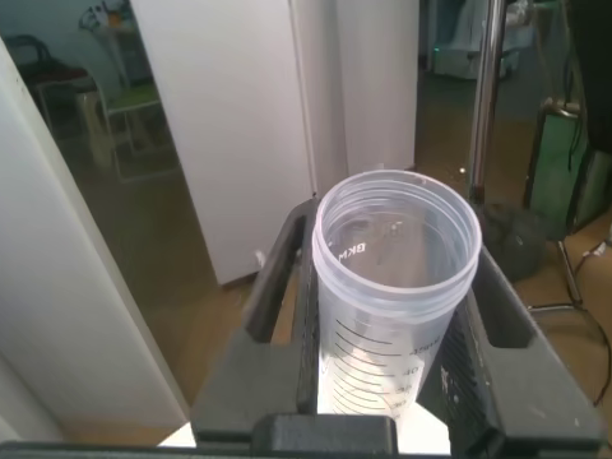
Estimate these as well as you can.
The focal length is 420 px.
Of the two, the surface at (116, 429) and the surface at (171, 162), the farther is the surface at (171, 162).
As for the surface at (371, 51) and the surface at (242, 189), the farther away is the surface at (371, 51).
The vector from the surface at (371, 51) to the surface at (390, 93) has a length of 0.2 m.
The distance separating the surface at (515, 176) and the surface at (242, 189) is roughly 1.4 m.
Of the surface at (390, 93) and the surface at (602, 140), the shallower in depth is the surface at (602, 140).
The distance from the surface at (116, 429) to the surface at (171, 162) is 1.6 m.
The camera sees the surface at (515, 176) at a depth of 2.0 m.
